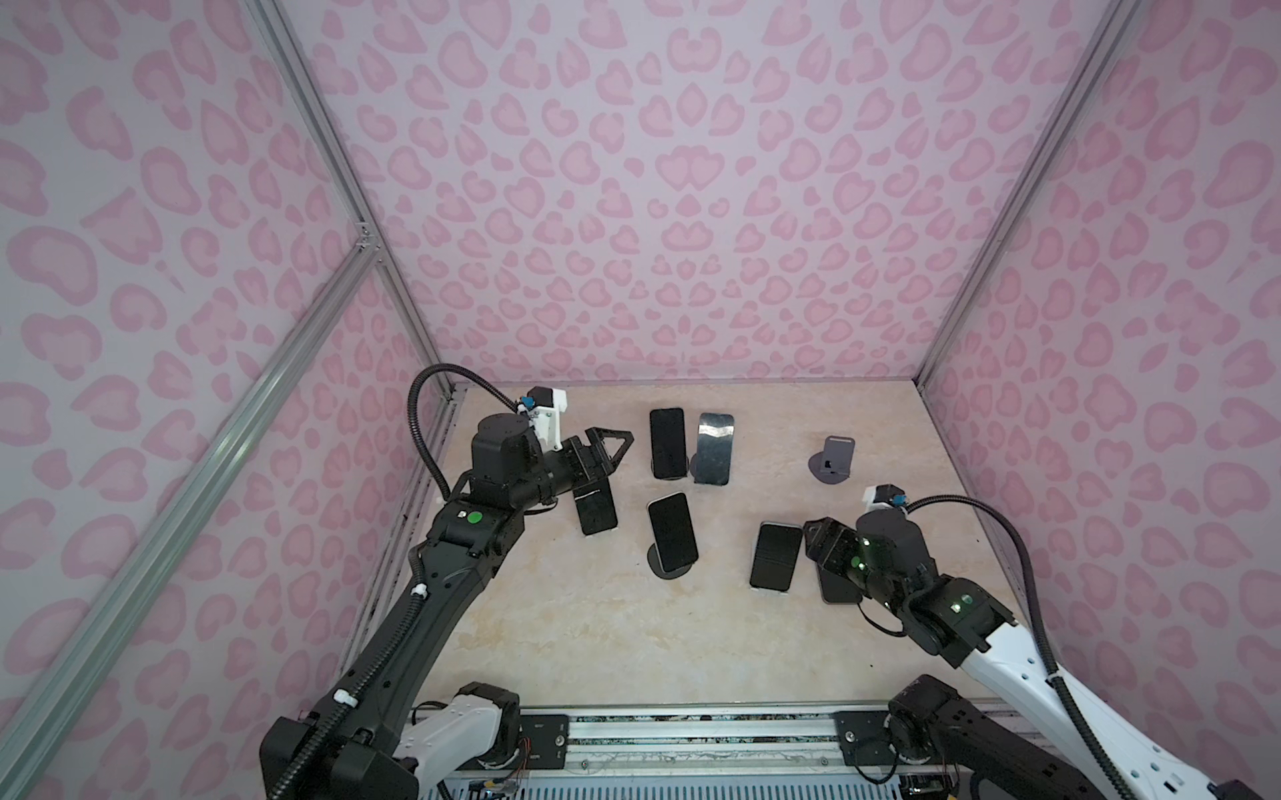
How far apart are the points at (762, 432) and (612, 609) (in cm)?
51.3
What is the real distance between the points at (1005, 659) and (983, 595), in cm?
7.0
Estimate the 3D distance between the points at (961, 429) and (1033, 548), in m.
0.297
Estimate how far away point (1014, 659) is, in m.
0.490
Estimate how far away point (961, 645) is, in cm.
51.5
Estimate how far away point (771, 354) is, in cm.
121.1
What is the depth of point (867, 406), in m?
1.197
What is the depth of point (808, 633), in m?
0.854
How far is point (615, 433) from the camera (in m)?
0.684
